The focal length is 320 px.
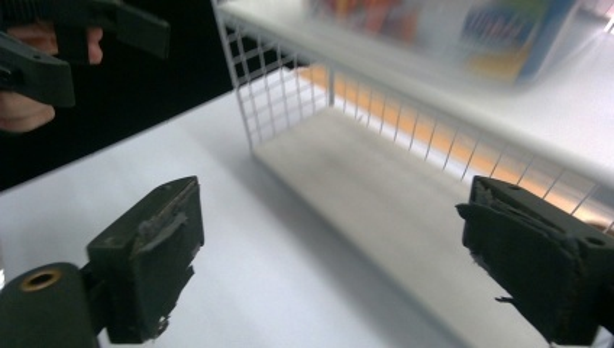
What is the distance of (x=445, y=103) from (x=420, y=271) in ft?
0.614

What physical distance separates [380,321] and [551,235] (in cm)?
25.0

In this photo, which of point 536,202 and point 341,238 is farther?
point 341,238

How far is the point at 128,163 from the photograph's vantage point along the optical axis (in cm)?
46.1

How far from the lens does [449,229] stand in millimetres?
331

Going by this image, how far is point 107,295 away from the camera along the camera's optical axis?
6.1 cm

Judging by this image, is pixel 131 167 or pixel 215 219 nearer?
pixel 215 219

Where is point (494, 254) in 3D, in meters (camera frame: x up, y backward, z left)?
(-0.021, -0.081, -0.049)

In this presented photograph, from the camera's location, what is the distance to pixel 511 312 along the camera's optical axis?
26.7cm

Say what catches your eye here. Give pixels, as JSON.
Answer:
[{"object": "container", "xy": [448, 28]}]

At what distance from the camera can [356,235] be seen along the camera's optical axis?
33.8 centimetres

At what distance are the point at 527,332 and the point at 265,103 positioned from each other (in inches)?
18.06

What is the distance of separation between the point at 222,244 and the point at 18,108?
214mm

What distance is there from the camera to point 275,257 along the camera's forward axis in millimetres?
339

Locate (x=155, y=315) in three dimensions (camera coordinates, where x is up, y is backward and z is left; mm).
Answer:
(-30, -67, 32)

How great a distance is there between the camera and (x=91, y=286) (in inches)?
2.41

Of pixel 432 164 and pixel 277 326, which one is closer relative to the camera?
pixel 277 326

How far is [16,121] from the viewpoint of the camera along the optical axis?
0.734 feet
